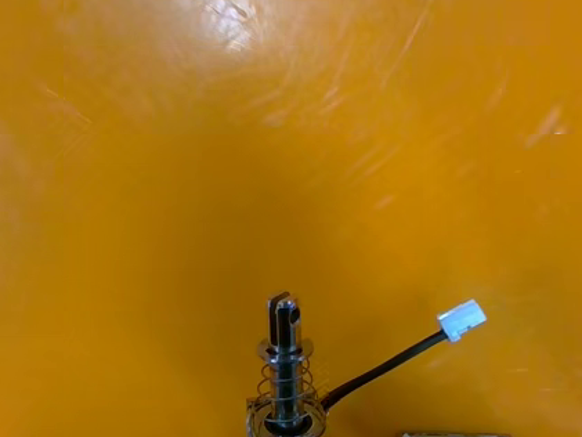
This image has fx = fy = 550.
What's the overall length of the white plug?
1.0 centimeters
